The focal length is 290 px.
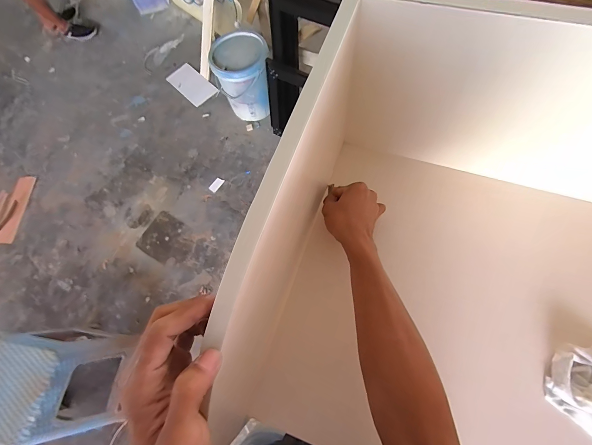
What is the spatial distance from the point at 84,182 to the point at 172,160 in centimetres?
50.4

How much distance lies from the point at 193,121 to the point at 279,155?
5.509ft

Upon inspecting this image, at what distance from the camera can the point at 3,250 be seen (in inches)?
60.97

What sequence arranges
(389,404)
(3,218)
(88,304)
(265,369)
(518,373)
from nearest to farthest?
(389,404), (265,369), (518,373), (88,304), (3,218)

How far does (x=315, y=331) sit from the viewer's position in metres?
0.474

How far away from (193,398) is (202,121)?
5.819 ft

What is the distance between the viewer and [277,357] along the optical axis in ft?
1.501

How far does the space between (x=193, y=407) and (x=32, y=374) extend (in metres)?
1.094

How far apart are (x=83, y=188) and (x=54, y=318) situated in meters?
0.690

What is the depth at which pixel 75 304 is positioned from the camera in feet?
4.681

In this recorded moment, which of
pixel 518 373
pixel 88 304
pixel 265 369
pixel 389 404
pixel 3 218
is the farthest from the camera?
pixel 3 218

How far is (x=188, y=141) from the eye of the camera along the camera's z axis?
169.6 centimetres

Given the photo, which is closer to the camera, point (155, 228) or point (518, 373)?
point (518, 373)

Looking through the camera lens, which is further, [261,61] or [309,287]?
[261,61]

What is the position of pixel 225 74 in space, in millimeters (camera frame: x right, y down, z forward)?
(-348, -728, 1417)

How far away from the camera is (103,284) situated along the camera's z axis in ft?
4.823

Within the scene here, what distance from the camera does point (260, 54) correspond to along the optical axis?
1.432 m

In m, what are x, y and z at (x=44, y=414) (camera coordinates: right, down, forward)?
(-0.761, 0.580, 0.868)

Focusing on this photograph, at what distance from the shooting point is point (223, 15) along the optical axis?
5.613ft

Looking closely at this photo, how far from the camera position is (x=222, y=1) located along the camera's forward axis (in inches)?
65.18

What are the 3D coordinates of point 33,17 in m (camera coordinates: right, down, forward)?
(-1.704, -1.331, 1.867)

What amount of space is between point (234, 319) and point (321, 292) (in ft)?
0.488

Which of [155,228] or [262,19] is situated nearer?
[155,228]
